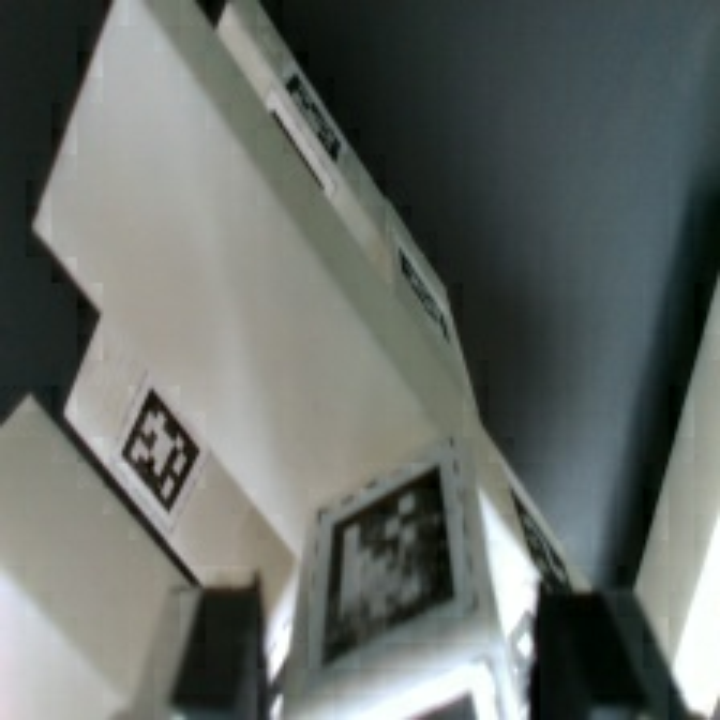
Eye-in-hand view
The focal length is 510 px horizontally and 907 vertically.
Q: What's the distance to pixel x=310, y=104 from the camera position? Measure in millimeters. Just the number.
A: 164
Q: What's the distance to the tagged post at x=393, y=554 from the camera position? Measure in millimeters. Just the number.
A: 78
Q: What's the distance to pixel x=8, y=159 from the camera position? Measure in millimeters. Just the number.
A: 187
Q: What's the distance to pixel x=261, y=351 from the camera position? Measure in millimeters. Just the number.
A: 95
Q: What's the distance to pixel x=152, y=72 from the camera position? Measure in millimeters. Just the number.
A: 87
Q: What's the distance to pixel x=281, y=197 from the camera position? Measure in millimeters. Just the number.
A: 92
